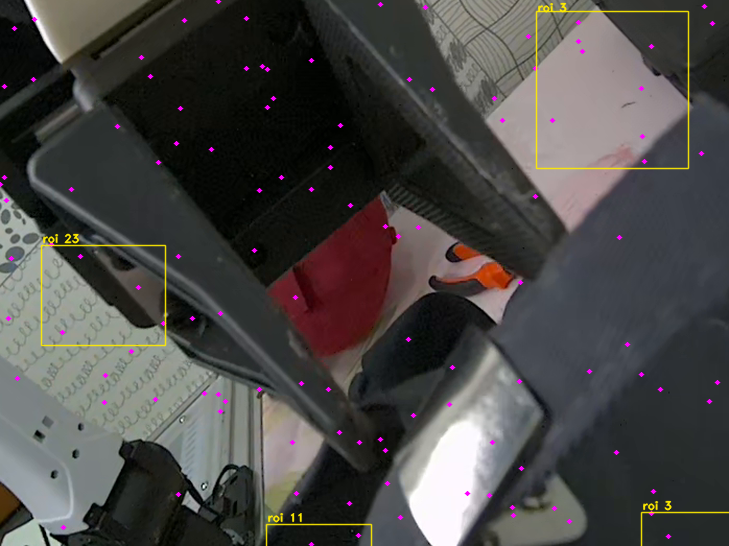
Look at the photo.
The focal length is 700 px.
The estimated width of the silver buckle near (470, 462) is 0.012 m.
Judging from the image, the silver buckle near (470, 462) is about 0.021 m long.
